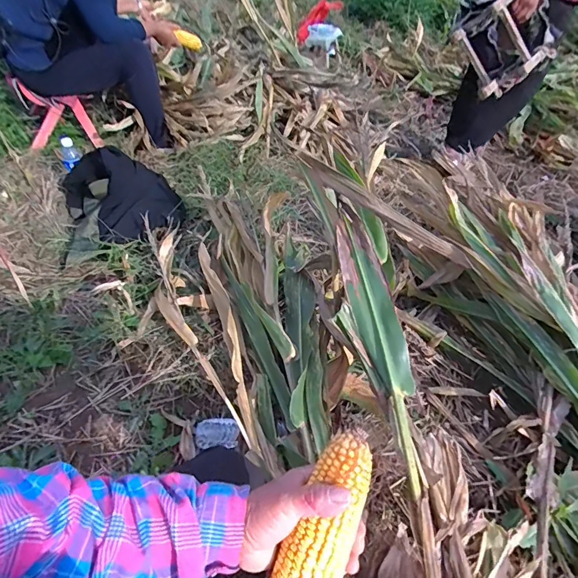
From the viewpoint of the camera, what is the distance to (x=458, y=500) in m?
0.654

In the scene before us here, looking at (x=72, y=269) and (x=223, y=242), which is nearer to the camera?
(x=223, y=242)

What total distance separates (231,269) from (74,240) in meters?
0.549

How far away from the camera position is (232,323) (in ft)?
2.928

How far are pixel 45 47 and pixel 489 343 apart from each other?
1.713 m

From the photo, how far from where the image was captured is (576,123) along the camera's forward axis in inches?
88.22

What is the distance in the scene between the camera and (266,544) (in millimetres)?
317

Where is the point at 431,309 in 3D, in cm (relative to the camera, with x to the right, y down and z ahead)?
(43.8, 6.4, 122.2)

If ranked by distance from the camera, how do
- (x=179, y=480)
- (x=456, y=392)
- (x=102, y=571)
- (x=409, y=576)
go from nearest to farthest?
(x=102, y=571) → (x=179, y=480) → (x=409, y=576) → (x=456, y=392)

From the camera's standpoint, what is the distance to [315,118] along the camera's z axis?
188.0cm

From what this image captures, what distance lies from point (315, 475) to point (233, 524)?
0.251ft

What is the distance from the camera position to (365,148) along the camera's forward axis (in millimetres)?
1092

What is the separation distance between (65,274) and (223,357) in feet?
1.941

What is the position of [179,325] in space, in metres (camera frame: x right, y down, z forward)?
(-0.266, 0.089, 0.970)

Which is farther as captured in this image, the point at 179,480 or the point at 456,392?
the point at 456,392

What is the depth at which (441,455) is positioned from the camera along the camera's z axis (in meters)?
0.704

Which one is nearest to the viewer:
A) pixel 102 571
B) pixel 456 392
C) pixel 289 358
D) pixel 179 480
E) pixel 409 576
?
pixel 102 571

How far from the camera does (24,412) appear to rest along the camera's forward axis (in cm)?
89.6

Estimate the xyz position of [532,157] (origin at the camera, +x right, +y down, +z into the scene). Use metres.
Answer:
(1.313, -0.712, 2.143)

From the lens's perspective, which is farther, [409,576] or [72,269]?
[72,269]

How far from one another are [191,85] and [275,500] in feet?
6.080

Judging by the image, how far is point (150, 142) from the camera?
163.2cm

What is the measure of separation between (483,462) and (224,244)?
81.8 centimetres
